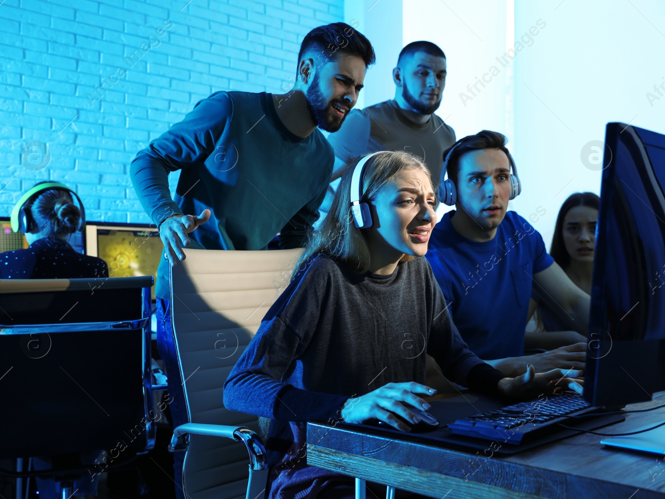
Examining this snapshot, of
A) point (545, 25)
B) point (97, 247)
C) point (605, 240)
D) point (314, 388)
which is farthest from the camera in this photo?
point (545, 25)

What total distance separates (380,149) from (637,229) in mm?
1892

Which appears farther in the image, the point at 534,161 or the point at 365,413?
the point at 534,161

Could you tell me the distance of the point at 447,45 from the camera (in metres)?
3.66

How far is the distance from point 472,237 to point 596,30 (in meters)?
2.05

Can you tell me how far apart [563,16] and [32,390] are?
3.20 metres

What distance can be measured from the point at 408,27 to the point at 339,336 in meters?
2.92

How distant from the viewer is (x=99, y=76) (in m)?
2.90

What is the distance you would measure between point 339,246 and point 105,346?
36.6 inches

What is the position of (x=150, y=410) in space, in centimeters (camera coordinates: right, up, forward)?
(-57, -50, 179)

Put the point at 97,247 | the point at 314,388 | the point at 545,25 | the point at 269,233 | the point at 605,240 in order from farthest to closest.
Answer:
the point at 545,25 → the point at 97,247 → the point at 269,233 → the point at 314,388 → the point at 605,240

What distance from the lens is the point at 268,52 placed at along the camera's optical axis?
142 inches

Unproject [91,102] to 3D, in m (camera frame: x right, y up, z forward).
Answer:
(-1.21, 0.74, 2.88)

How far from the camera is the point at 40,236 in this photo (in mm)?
2195

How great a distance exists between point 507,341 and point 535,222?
2.03 m

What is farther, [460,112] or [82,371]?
[460,112]

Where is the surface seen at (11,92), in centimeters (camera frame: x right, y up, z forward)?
(-148, 72, 264)

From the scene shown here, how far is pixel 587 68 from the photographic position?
3.14 metres

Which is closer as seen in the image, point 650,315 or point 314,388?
point 650,315

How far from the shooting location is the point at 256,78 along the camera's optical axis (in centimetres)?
353

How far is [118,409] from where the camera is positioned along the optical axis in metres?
1.78

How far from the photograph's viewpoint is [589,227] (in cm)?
209

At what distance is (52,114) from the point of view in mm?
2750
